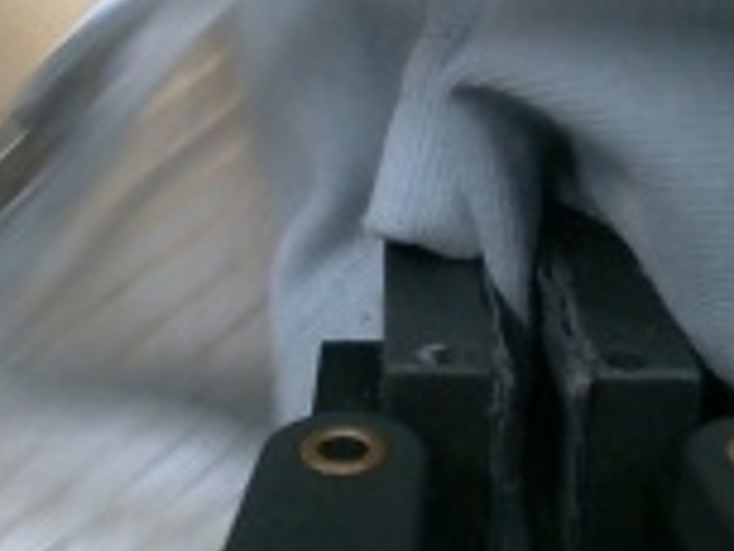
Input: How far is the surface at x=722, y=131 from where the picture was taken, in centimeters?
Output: 8.2 centimetres
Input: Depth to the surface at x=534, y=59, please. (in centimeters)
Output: 8.5 centimetres
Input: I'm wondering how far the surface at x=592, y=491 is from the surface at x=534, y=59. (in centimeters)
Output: 3.5 centimetres
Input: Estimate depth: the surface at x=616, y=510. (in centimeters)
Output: 7.5 centimetres
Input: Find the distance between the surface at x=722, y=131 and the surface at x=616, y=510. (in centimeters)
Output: 3.1 centimetres
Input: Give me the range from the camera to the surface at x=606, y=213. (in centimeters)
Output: 9.1 centimetres
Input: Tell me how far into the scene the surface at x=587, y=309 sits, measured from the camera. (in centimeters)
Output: 8.1 centimetres
